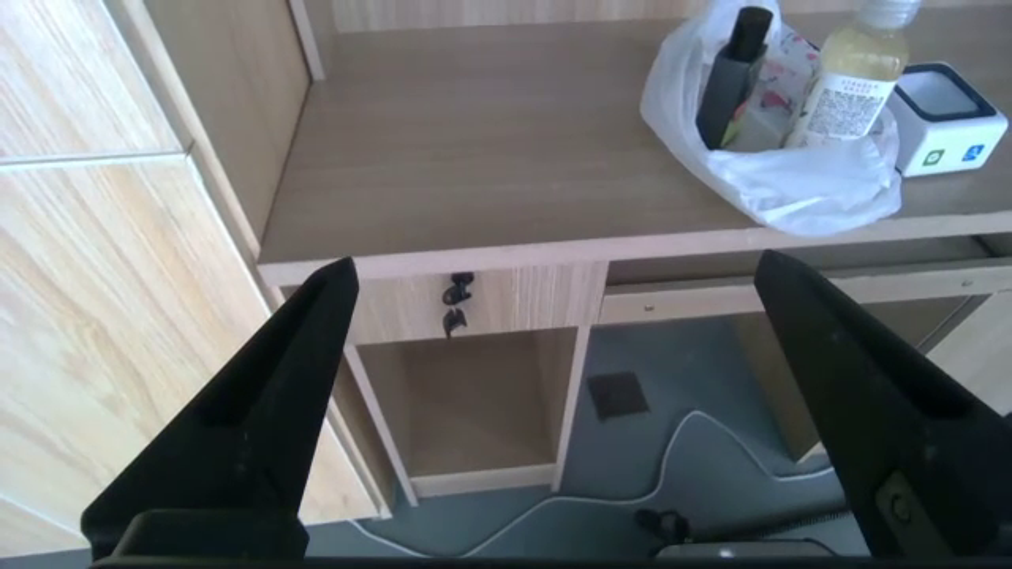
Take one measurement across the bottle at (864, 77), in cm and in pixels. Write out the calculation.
True size ≈ 6.0 cm
Endpoints: (821, 60), (893, 89)
Size in pixels = sqrt((893 - 821)^2 + (89 - 60)^2) = 78 px
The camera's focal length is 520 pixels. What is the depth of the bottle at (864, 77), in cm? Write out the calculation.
Distance from the camera = focal length * true size / size in pixels = 520 * 6.0 / 78 = 40.0 cm
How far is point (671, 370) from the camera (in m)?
1.14
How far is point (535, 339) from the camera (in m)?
1.05
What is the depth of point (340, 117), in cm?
58.5
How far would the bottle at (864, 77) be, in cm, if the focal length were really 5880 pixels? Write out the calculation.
Distance from the camera = focal length * true size / size in pixels = 5880 * 6.0 / 78 = 452.3 cm
